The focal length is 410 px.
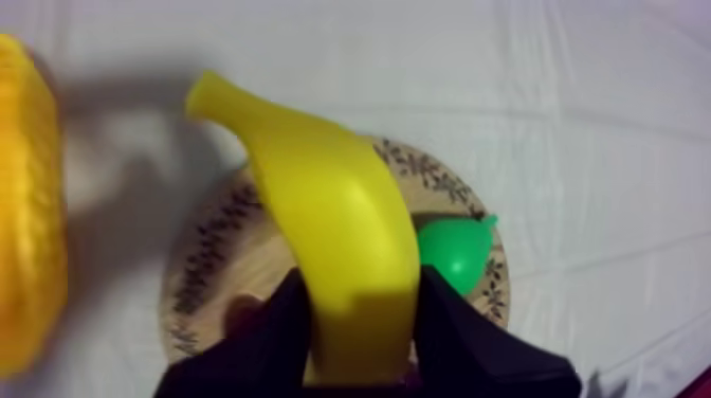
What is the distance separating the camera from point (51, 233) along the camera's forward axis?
19.6 cm

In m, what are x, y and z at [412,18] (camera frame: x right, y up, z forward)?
(0.055, 0.177, 0.364)

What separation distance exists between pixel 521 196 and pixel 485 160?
0.062 m

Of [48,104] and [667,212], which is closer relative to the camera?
[48,104]

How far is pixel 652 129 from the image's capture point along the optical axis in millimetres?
508

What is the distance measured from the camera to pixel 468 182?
1.274 feet

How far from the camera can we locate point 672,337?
21.05 inches

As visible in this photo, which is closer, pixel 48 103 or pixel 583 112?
pixel 48 103

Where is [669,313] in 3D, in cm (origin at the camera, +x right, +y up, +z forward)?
(53.7, -19.1, 52.6)

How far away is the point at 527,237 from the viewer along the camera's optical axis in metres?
0.417

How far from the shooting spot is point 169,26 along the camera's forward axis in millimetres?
294

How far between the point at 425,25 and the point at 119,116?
29.2 cm

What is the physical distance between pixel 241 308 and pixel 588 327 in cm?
42.7

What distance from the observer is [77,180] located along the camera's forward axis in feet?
0.917

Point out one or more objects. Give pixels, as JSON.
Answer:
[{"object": "banana", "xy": [316, 201]}]

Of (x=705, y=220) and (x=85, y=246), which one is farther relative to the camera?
(x=705, y=220)

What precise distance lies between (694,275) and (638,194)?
0.908 ft

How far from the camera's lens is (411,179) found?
14.06 inches
